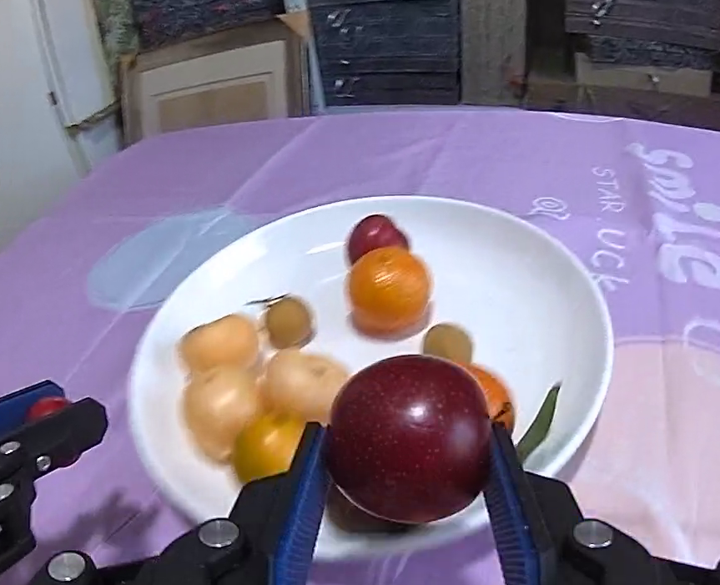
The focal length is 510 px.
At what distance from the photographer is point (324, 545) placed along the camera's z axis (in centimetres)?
17.5

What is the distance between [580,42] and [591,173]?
85.9 cm

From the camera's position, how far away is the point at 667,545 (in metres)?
0.17

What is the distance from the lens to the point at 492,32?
1.15 meters

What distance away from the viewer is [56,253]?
0.50m

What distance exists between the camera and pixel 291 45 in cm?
122.2

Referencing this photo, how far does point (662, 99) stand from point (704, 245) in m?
0.94

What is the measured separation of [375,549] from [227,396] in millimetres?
103

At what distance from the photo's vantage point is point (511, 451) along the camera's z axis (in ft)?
0.34

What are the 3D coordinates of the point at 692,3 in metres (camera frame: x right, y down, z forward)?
(0.774, -0.707, 0.889)

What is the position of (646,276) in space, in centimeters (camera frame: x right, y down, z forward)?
(19.6, -1.2, 31.3)

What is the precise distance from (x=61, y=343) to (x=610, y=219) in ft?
1.49

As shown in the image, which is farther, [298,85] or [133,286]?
[298,85]

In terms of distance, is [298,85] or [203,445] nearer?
[203,445]

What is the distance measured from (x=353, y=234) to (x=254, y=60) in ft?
3.74

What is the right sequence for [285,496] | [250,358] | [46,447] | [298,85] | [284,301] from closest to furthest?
[285,496]
[46,447]
[250,358]
[284,301]
[298,85]

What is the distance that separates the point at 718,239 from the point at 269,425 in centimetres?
36.0

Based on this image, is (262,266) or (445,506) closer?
(445,506)

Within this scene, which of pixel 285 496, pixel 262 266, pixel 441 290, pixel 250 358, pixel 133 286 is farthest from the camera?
pixel 133 286

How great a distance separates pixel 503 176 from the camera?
1.490 ft

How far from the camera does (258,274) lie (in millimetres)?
348

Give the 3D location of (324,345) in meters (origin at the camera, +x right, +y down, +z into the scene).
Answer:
(-0.021, 0.031, 0.303)

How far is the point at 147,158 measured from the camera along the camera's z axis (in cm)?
69.2
